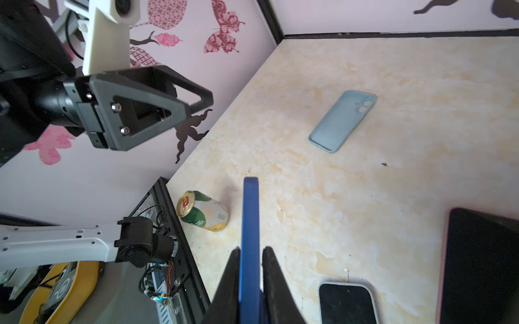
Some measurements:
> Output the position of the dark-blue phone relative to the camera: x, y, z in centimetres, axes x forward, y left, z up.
(8.0, 0.0, -2.5)
